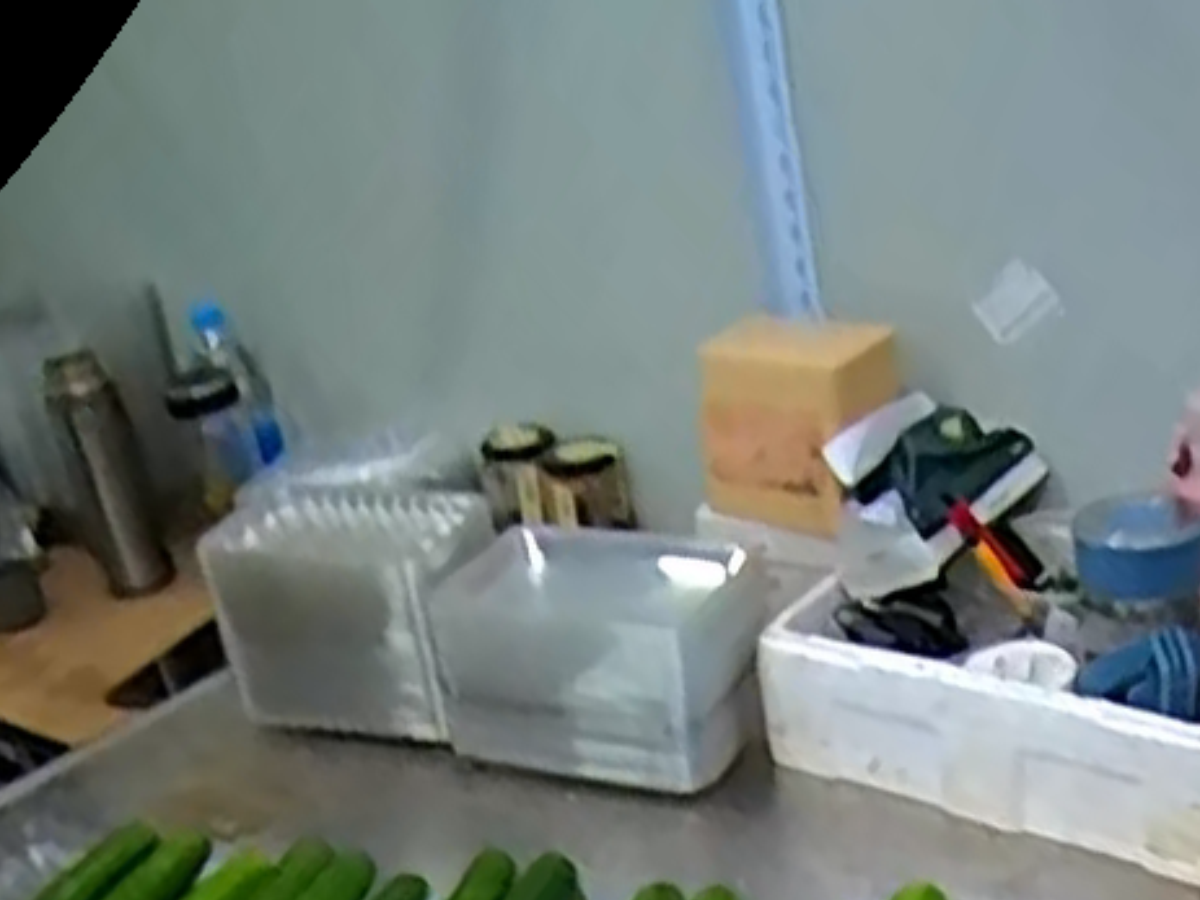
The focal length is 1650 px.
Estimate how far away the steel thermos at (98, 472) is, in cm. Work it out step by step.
Opposite edges: (68, 352), (140, 596)
Actual size across the view ≈ 24.7 cm
Size in the image = sqrt((140 - 68)^2 + (596 - 352)^2) = 254 px
Depth = focal length * actual size / size in the image = 1650 * 24.7 / 254 = 160.5 cm
